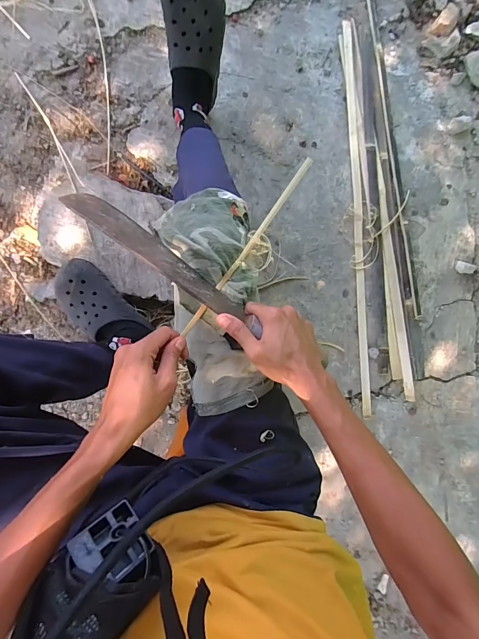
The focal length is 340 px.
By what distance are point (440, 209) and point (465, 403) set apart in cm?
51.2

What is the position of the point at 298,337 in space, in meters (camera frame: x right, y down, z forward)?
(0.075, 0.023, 0.428)

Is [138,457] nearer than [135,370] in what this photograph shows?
No

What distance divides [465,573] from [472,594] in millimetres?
15

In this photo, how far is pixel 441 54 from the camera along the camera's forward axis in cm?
91.7

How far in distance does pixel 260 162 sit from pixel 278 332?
1.916ft

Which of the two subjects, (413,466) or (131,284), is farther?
(413,466)

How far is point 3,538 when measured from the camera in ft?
1.020

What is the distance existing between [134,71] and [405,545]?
3.459ft

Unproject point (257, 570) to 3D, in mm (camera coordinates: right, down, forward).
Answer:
(21, 284, 384)

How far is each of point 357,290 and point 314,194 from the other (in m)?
0.267

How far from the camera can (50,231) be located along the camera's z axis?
0.739m

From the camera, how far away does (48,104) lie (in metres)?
0.803

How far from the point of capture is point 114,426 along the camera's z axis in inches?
13.60

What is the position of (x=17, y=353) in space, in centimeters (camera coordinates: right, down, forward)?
(-29.8, 4.5, 45.6)

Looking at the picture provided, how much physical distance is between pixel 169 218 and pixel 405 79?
2.812 ft

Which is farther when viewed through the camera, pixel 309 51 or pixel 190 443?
pixel 309 51

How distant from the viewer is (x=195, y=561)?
0.375 metres

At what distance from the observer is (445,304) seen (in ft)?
2.892

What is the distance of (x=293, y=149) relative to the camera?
0.853 m

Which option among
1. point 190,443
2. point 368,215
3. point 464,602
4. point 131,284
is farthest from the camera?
point 368,215

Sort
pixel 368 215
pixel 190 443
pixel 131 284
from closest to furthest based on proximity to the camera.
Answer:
pixel 190 443
pixel 131 284
pixel 368 215

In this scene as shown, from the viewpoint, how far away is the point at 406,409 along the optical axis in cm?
86.1
